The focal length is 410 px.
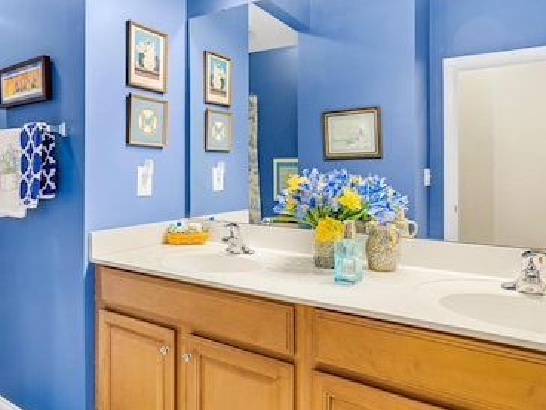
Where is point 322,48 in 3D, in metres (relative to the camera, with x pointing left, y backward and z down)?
(-0.20, -1.68, -0.65)

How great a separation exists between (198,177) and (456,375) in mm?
1444

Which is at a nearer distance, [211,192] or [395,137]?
[395,137]

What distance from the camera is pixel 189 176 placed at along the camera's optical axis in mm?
2041

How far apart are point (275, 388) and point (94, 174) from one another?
1.05m

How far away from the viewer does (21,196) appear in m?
1.67

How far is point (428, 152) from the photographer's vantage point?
151 centimetres

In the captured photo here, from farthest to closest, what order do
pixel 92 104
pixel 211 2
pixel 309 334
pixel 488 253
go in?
pixel 211 2 → pixel 92 104 → pixel 488 253 → pixel 309 334

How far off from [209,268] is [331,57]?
99 centimetres

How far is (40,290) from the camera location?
5.96ft

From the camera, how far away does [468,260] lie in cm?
138

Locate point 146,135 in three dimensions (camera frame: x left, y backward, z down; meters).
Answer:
(0.57, -1.82, -0.31)

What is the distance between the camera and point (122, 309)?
1.57 metres

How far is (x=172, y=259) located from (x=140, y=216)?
13.0 inches

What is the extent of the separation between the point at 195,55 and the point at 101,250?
3.36 ft

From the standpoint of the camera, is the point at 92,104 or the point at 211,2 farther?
the point at 211,2

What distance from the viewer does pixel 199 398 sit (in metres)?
1.36

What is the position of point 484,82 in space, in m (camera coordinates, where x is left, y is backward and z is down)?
(-0.73, -1.43, -0.43)

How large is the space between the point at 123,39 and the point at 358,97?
39.7 inches

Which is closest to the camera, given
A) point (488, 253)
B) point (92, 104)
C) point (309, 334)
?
point (309, 334)

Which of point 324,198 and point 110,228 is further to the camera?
point 110,228

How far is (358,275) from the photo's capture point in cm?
126

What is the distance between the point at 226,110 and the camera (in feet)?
6.59
